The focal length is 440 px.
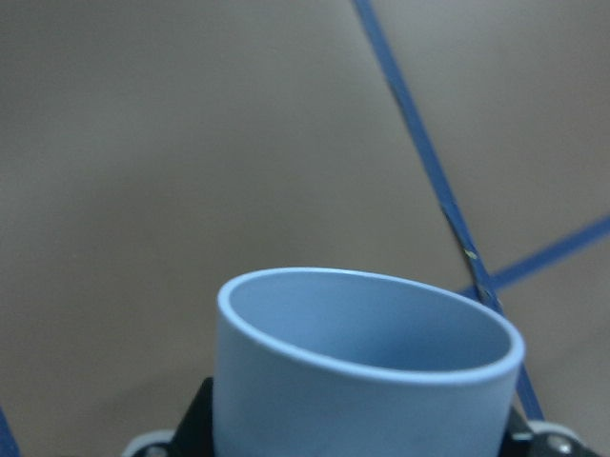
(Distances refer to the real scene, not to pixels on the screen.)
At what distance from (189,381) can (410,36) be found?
0.204m

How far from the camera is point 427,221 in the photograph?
0.759ft

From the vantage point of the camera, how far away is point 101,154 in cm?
19.4

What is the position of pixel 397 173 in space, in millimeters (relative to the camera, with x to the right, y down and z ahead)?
(47, -29, 228)

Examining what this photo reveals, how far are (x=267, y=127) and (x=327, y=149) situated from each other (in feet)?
0.103

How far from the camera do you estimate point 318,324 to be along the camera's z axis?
0.475 ft

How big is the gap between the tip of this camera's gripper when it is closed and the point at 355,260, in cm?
7.5

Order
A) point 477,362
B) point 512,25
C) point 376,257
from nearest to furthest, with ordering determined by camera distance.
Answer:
1. point 477,362
2. point 376,257
3. point 512,25

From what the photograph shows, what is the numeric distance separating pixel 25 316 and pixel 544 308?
0.849 feet

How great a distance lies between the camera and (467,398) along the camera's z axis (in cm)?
10.0

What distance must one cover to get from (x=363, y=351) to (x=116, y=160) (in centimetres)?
13.5

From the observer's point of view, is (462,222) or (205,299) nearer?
(205,299)

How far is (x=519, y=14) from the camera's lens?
24.9 centimetres

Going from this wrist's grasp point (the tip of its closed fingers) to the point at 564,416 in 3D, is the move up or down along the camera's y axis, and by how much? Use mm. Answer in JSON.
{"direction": "down", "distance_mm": 48}

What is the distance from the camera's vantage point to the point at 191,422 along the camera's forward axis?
0.370 feet

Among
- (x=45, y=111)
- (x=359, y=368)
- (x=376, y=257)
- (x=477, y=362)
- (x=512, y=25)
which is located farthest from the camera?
(x=512, y=25)

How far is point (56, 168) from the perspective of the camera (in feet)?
0.622

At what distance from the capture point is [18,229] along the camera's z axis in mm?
185

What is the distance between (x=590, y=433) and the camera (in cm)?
25.3

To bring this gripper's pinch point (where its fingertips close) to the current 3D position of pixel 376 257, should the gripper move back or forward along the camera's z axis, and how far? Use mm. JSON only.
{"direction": "forward", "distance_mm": 63}

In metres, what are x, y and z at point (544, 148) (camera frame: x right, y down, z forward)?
(0.135, -0.047, 0.250)

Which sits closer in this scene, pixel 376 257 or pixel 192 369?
pixel 192 369

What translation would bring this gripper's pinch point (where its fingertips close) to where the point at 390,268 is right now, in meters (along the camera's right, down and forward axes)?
(0.031, -0.038, 0.065)

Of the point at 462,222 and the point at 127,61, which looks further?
the point at 462,222

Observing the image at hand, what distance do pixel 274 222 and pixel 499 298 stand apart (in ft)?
0.428

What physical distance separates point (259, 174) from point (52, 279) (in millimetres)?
100

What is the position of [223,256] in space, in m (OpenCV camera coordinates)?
(-0.038, 0.012, 0.205)
